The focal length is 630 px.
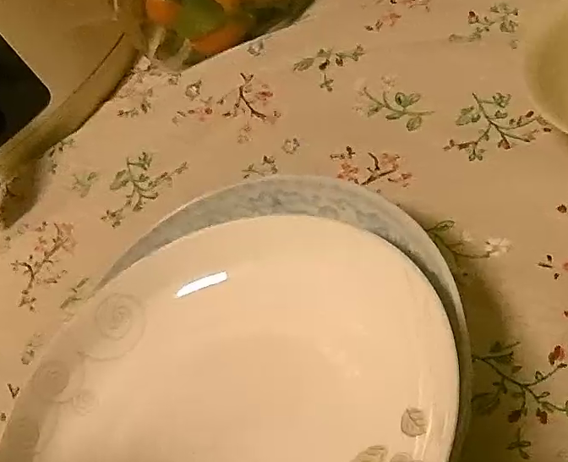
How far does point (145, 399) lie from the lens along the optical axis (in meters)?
0.205

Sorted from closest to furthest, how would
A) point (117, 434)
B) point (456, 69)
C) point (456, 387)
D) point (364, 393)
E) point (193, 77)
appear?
point (456, 387) → point (364, 393) → point (117, 434) → point (456, 69) → point (193, 77)

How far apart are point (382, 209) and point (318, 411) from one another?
0.065 metres

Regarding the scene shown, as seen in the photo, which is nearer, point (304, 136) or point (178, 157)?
point (304, 136)

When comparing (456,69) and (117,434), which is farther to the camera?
(456,69)

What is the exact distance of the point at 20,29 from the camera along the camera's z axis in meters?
0.378

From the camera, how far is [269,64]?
0.365 metres

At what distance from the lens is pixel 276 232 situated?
0.207 metres

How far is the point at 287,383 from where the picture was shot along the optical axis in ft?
0.611

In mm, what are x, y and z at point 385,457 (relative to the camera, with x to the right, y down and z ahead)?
(25, 57, 151)

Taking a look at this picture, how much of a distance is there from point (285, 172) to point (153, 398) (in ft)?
0.462

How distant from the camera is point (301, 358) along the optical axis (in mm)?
188

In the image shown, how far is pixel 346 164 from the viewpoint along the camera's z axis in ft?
0.966

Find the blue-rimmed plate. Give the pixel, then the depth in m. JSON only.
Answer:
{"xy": [308, 195], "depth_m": 0.212}

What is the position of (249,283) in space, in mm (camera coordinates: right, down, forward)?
(-11, 17, 208)

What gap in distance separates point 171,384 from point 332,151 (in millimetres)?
147

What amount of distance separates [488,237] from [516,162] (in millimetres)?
40

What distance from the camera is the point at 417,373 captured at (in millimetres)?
156
